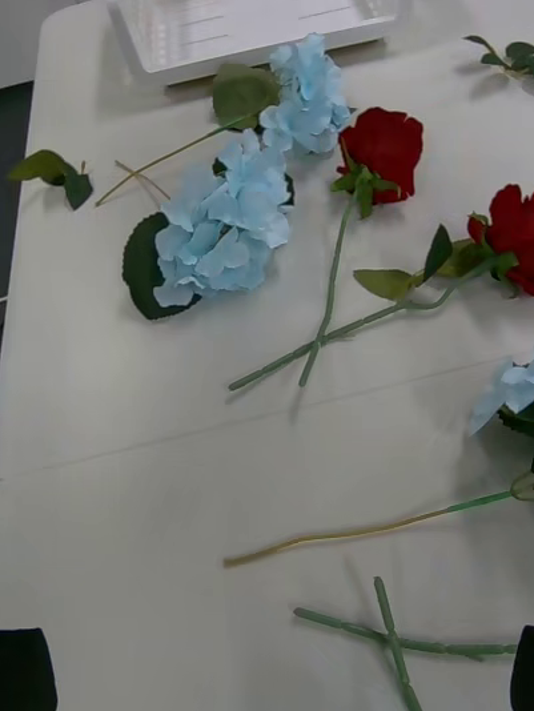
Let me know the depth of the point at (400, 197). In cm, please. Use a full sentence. The distance between the lens and the point at (400, 197) is 51.9cm.
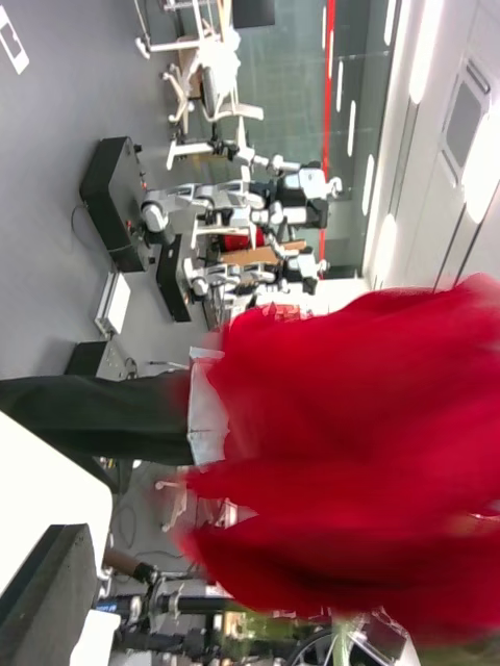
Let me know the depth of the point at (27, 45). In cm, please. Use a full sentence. The distance between the lens and the point at (27, 45) is 188.8cm.
